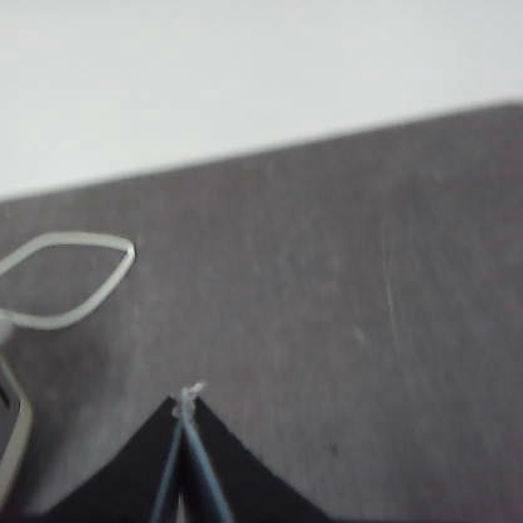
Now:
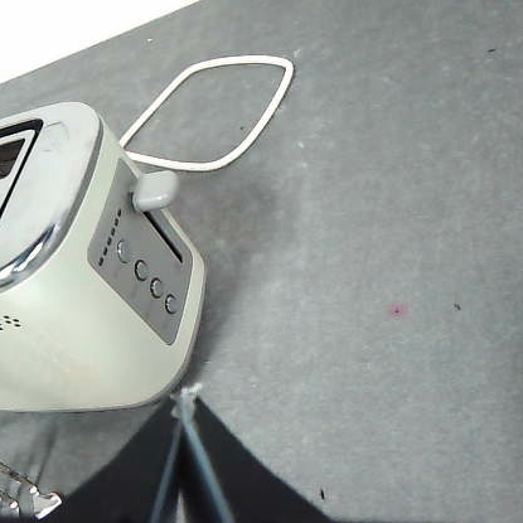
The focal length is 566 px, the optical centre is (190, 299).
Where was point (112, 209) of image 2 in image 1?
out of view
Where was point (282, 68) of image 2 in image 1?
[125, 252]
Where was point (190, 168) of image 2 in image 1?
[32, 324]
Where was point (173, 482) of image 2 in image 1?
on the gripper
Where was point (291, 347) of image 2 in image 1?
hidden
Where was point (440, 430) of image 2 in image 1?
out of view
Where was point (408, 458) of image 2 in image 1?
out of view
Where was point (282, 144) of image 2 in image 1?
[120, 312]
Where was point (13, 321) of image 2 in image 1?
out of view
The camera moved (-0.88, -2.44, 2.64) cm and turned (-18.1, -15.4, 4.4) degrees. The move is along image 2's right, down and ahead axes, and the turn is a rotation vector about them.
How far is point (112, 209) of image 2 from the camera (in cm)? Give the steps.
Match in image 1: out of view, so can't triangulate
Estimated depth ≈ 34.3 cm
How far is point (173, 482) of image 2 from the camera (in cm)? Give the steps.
Match in image 1: it moves with the camera, so can't triangulate
Estimated depth ≈ 10.5 cm
